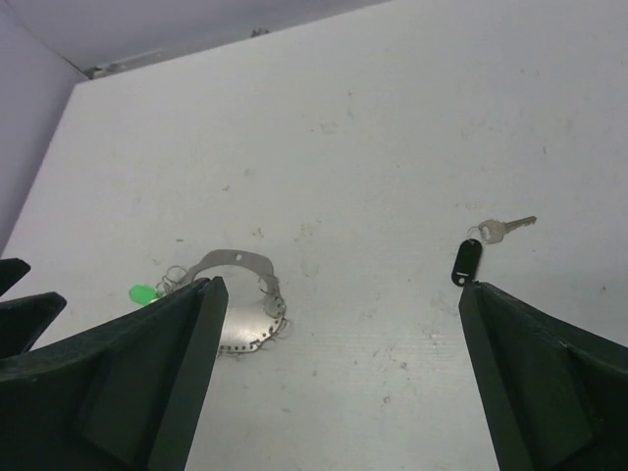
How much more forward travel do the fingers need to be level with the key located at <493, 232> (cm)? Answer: 18.4 cm
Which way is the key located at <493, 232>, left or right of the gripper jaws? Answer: right
